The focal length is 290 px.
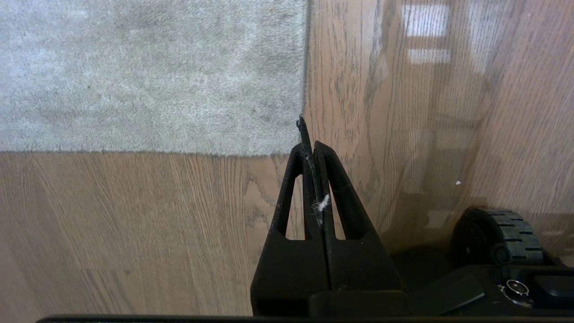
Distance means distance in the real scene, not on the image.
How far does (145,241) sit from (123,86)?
32.0 cm

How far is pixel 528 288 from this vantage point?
34.6cm

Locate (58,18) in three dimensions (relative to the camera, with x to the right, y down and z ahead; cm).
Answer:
(-32.7, -21.5, 41.4)

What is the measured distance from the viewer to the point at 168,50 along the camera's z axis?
0.42m

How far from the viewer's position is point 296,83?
43.7 cm

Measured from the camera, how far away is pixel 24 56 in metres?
0.44

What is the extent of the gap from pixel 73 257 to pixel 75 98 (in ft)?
1.24

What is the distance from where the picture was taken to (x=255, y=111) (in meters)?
0.45

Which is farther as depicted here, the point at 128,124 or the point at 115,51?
the point at 128,124

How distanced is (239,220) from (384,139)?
308mm

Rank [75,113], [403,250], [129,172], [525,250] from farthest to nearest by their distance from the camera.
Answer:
[403,250], [129,172], [75,113], [525,250]

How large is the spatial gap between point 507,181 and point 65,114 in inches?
30.34

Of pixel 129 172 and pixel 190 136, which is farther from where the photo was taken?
pixel 129 172

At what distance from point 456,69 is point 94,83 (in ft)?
1.83

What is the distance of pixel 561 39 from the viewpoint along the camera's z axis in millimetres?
411

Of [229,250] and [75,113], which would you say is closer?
[75,113]

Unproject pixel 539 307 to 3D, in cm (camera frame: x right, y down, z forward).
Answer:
(29.3, 16.1, 33.2)

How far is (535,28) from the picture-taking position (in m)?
0.41

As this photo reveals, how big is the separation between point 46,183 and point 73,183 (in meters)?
0.06

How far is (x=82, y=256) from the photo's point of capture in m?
0.63

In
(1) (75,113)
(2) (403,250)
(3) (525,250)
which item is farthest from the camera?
(2) (403,250)

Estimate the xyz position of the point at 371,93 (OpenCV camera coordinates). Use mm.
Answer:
(133, -116, 454)

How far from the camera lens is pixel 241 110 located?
448 millimetres
